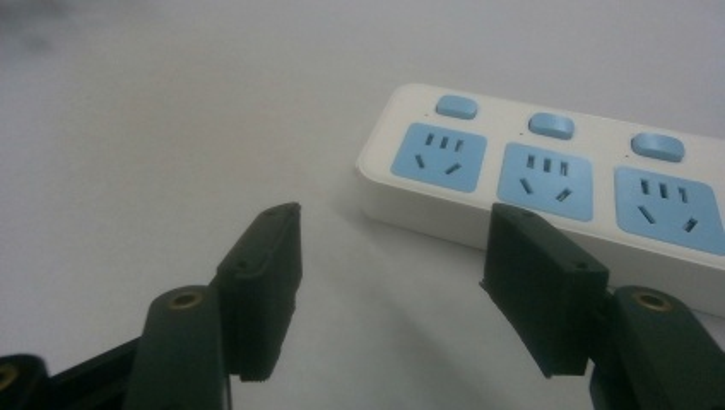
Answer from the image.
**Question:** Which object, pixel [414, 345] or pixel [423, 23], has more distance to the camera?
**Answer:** Pixel [423, 23].

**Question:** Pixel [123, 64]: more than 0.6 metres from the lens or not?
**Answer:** No.

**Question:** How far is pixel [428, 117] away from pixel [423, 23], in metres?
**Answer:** Approximately 0.149 metres.

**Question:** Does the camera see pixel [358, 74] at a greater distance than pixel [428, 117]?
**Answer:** Yes.

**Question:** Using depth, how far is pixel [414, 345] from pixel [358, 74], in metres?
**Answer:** Approximately 0.176 metres.

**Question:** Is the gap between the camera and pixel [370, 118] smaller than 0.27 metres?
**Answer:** Yes.

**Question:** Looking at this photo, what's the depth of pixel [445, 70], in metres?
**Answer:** Approximately 0.244 metres.

